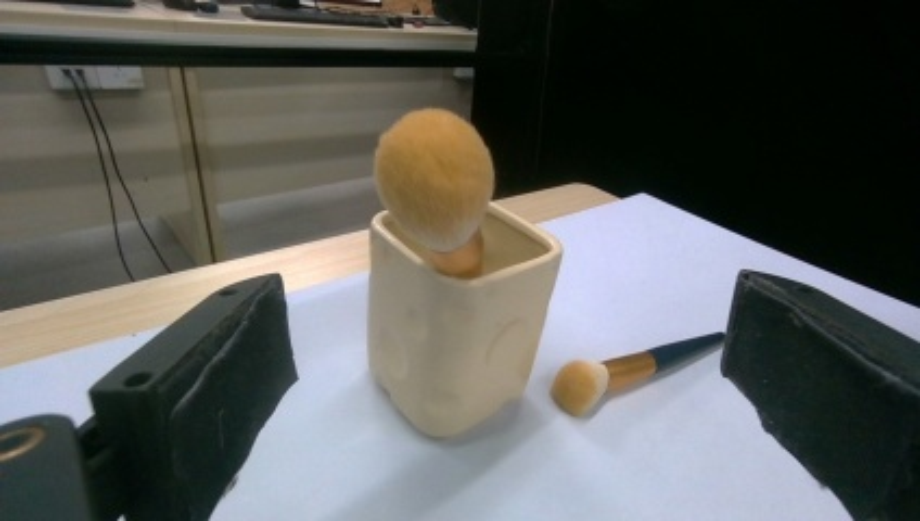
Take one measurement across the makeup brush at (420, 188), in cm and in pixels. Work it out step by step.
Physical size ≈ 4.1 cm
Endpoints: (376, 181), (489, 199)
Size in the image = √((489 - 376)² + (199 - 181)²) = 114 px
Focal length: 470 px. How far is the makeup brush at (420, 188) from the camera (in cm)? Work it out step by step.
Depth = focal length × physical size / size in the image = 470 × 4.1 / 114 = 16.9 cm
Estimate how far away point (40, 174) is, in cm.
107.1
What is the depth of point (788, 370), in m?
0.077
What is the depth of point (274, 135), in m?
1.386
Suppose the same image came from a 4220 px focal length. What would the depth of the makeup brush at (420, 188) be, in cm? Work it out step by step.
Depth = focal length × physical size / size in the image = 4220 × 4.1 / 114 = 151.8 cm
